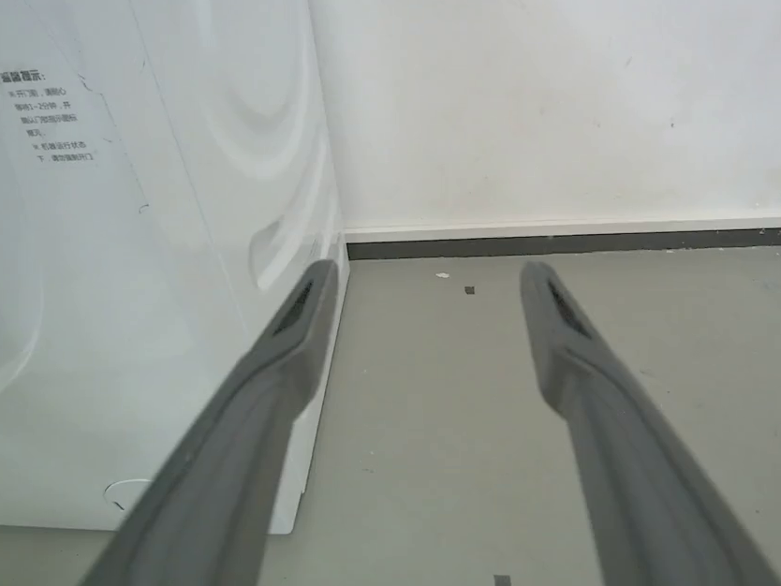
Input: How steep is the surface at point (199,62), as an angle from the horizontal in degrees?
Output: 90
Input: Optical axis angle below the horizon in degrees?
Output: 42
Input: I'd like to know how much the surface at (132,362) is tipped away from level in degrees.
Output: 89
